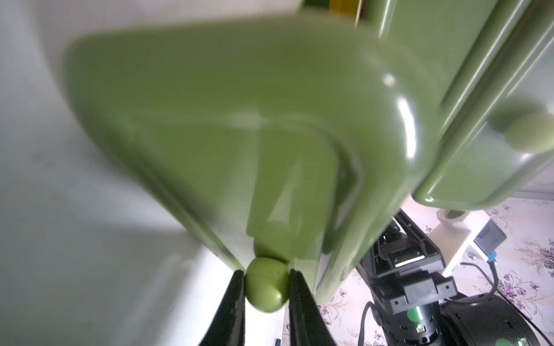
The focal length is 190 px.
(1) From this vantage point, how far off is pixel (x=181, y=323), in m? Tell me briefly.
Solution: From where the picture was taken, pixel (x=181, y=323) is about 0.087 m away.
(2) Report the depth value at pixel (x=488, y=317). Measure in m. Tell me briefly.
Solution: In this image, the depth of pixel (x=488, y=317) is roughly 0.206 m.
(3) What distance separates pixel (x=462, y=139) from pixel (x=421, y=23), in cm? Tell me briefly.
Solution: The actual distance between pixel (x=462, y=139) and pixel (x=421, y=23) is close to 7.9 cm.
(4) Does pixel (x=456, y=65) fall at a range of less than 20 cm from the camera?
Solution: yes
